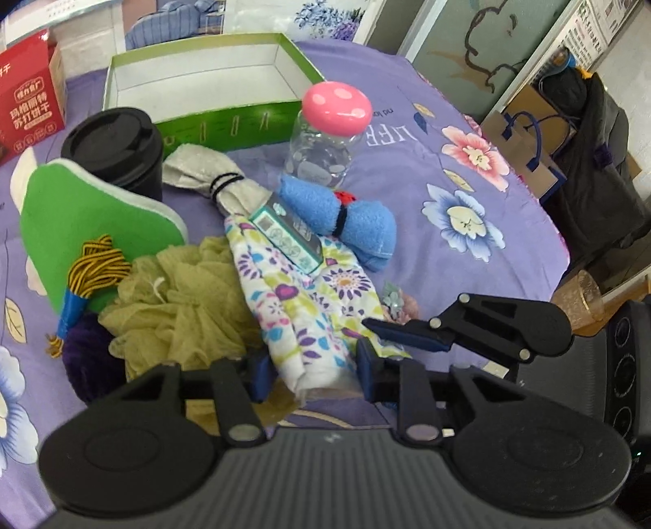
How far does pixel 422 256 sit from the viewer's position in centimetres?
33.3

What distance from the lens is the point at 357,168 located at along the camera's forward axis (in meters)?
0.382

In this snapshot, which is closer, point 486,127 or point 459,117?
point 459,117

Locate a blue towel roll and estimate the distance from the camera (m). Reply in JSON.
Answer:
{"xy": [350, 219], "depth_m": 0.277}

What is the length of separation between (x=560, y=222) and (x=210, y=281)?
5.168 ft

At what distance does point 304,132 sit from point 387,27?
57.3 cm

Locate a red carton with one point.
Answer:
(28,101)

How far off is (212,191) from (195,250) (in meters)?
0.125

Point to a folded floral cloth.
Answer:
(309, 301)

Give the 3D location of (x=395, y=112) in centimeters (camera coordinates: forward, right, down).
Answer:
(48.2, 10.7, -28.3)

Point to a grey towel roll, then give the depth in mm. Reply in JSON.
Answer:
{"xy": [211, 175], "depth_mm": 272}

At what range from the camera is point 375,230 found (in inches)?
11.10

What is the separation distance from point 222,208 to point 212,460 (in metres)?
0.257

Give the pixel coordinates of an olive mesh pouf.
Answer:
[179,301]

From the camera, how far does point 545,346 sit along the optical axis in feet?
0.507

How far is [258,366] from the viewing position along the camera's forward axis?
106mm

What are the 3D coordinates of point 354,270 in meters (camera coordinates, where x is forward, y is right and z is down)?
(0.256, 0.017, 0.000)

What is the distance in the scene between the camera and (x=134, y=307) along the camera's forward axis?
13.8cm

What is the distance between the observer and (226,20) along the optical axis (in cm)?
36.4

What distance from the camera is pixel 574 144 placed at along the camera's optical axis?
98.4cm

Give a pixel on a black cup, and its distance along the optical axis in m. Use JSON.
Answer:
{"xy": [114, 146], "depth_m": 0.149}

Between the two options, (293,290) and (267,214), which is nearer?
(293,290)

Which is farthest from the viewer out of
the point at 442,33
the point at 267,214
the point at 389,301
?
the point at 442,33
